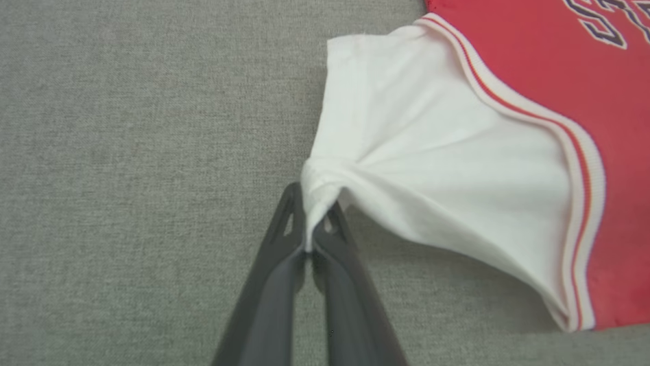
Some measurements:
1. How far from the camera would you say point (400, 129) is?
14.4 cm
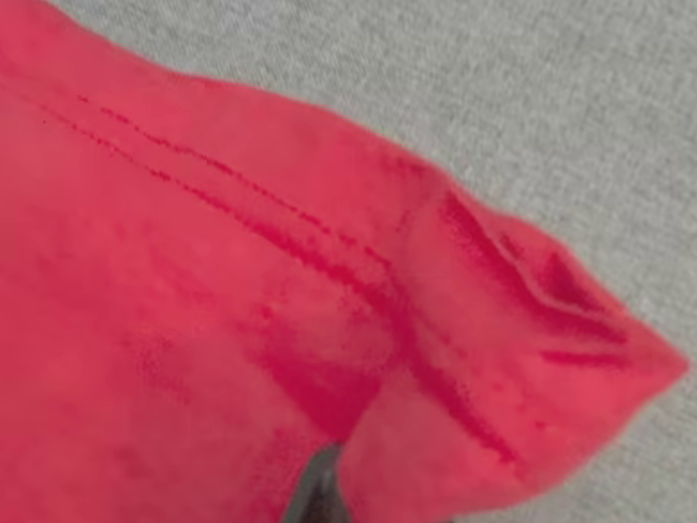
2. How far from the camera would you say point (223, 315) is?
16.7 cm
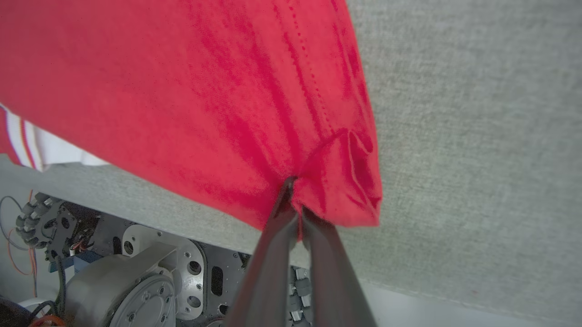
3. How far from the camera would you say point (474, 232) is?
8.5 cm
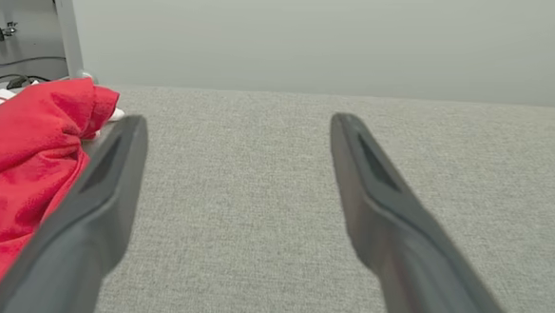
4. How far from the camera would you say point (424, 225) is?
7.8 cm
